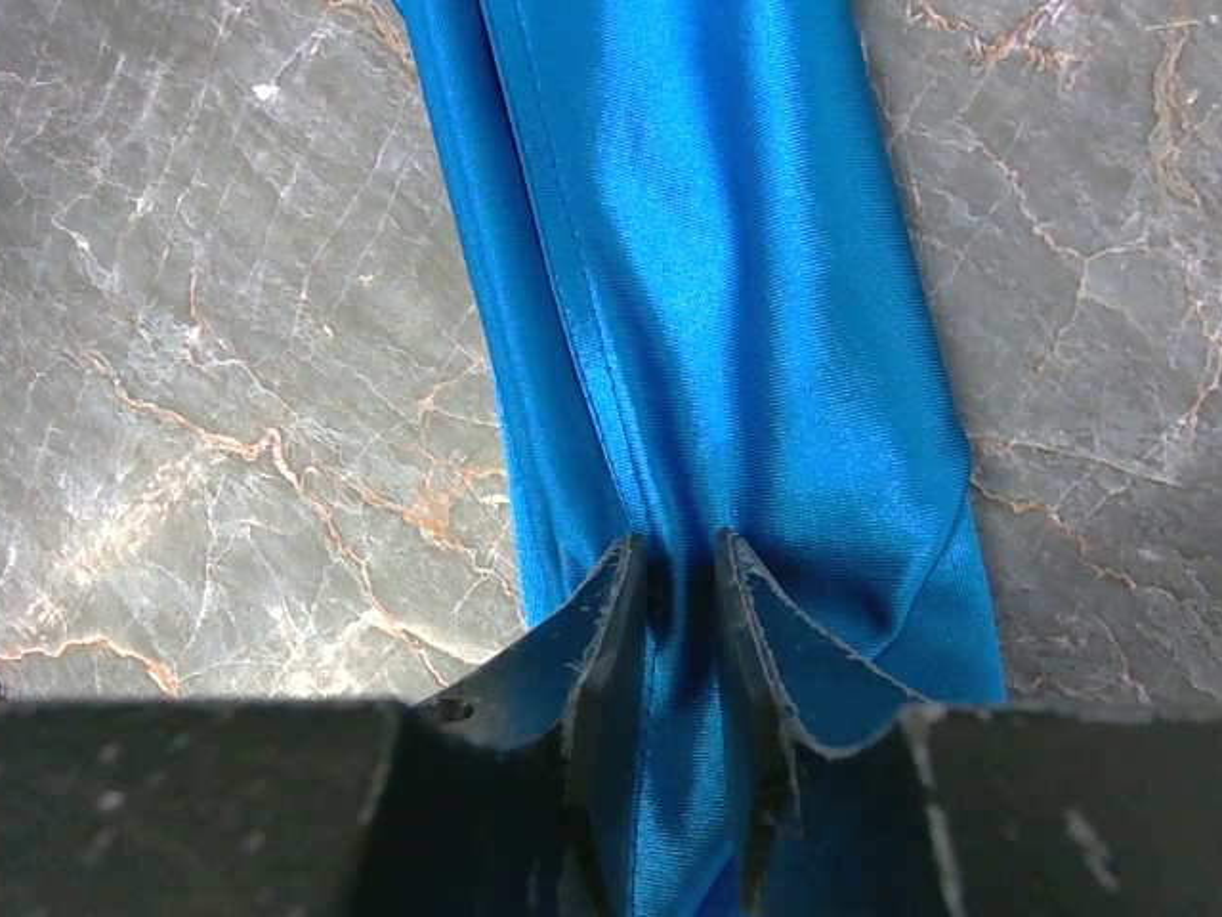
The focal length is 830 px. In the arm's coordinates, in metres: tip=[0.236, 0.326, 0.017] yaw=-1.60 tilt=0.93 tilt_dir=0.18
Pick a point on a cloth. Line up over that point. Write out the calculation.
Cloth: pixel (724, 396)
Where the gripper would land: (680, 554)
Offset right in the picture ~ 0.009 m
Offset up in the picture ~ 0.028 m
Picture right, in the arm's axes = (cos(yaw), sin(yaw)) = (cos(-1.60), sin(-1.60)) = (-0.029, -1.000)
Picture up, in the arm's axes = (-sin(yaw), cos(yaw)) = (1.000, -0.029)
Move = offset right * picture right + offset up * picture up = 0.009 * (-0.029, -1.000) + 0.028 * (1.000, -0.029) = (0.028, -0.010) m
Target = tip + move = (0.236, 0.326) + (0.028, -0.010) = (0.264, 0.316) m
Distance to move = sqrt(0.028**2 + (-0.010)**2) = 0.030 m
Lined up before the move (within 0.02 m)? 0.030 >= 0.02, so no
